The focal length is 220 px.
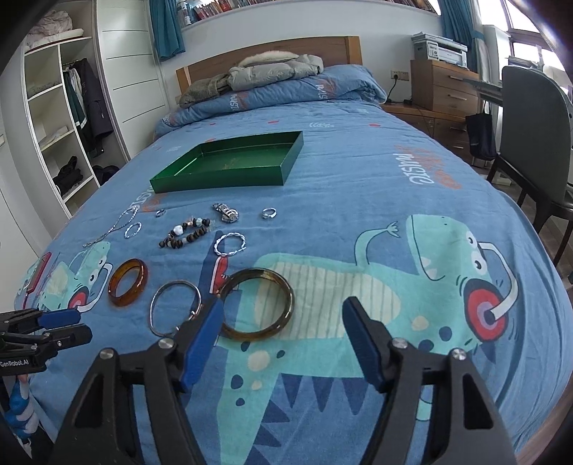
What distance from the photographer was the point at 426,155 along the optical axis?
388 millimetres

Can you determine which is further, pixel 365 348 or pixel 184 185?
pixel 184 185

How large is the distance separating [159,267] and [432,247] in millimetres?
329

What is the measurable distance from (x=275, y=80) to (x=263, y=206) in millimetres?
1214

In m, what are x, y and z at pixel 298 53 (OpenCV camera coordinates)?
(0.113, -1.447, 1.235)

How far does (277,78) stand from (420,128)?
106.4cm

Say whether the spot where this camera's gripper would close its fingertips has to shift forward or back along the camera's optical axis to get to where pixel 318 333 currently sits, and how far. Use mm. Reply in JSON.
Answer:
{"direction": "forward", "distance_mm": 37}

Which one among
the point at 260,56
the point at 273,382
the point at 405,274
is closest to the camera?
the point at 273,382

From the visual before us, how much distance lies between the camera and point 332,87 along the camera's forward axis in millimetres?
1066

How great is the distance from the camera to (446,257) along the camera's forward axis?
187mm

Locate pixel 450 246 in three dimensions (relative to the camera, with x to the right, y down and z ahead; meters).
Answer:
(0.187, 0.007, 0.195)

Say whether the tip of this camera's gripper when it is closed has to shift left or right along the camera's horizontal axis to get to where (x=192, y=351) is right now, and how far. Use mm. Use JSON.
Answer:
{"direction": "left", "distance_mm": 35}

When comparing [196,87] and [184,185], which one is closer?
[184,185]

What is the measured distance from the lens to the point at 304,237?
0.25 m

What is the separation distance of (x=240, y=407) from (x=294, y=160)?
0.40 meters

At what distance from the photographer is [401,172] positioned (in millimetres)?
329

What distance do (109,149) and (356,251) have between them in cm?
190.3

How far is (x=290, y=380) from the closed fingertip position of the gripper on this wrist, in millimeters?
71

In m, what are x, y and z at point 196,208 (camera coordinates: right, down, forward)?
(-0.141, -0.053, 0.334)

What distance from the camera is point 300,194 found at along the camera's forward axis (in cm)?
31.7

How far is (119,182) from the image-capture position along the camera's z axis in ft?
2.07

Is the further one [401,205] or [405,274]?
[401,205]

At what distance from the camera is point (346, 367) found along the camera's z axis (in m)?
0.14

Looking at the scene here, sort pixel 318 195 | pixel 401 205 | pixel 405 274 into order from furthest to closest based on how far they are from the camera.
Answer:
1. pixel 318 195
2. pixel 401 205
3. pixel 405 274

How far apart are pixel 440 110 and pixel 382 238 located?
5.500 feet

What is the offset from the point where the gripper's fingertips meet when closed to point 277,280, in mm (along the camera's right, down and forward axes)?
(-7, 1, 79)

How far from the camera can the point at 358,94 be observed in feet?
3.56
